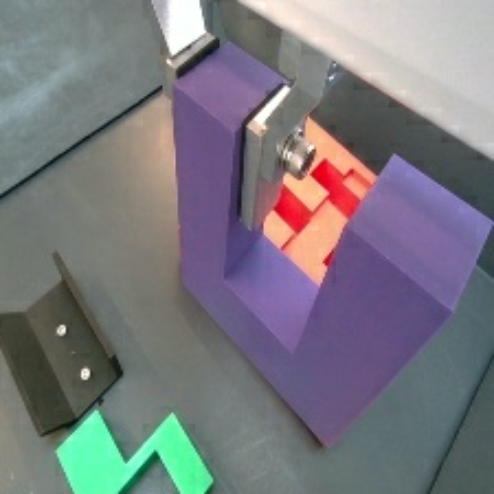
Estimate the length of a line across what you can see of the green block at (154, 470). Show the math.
Real span ≈ 13.3 cm
Edges: (64, 467), (209, 472)
Span in the image = sqrt((209 - 64)^2 + (472 - 467)^2) = 145 px
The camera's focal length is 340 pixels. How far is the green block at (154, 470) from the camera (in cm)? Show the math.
Distance from the camera = focal length * real span / span in the image = 340 * 13.3 / 145 = 31.2 cm
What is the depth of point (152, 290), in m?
0.42
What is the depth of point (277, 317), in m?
0.25
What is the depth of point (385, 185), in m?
0.16
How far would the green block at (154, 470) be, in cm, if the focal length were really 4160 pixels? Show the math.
Distance from the camera = focal length * real span / span in the image = 4160 * 13.3 / 145 = 381.6 cm
